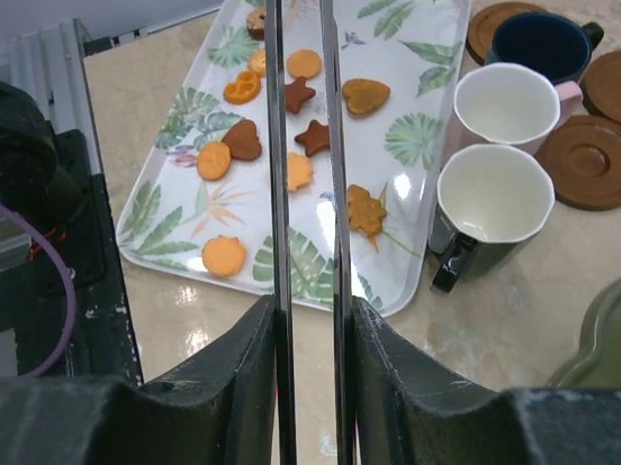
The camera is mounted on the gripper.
farther object (the point at (399, 284) | the point at (2, 72)) - the point at (2, 72)
less depth (the point at (534, 78) vs the point at (605, 160)) - the point at (534, 78)
proximity winner the point at (415, 51) vs the point at (529, 176) - the point at (529, 176)
the point at (189, 381) distance from lens - 7.8 centimetres
d(the point at (415, 51), the point at (399, 284)) - 29.1 centimetres
3D distance between the point at (2, 72) and the point at (534, 78) - 63.4 centimetres
